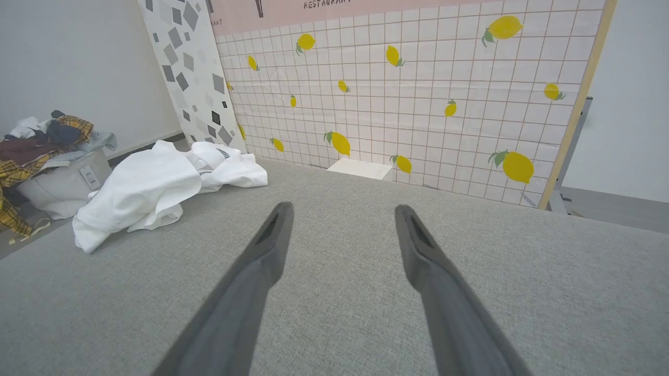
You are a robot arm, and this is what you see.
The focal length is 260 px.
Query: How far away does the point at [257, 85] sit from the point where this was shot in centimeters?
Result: Approximately 108.6 cm
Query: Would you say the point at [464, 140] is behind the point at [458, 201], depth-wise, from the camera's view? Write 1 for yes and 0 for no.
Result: 1
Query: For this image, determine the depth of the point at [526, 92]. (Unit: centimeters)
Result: Approximately 63.6 cm
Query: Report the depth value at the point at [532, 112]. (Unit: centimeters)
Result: Approximately 64.7 cm
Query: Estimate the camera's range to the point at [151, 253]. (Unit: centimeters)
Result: Approximately 29.3 cm
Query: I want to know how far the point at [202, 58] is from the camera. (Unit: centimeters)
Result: Approximately 117.2 cm
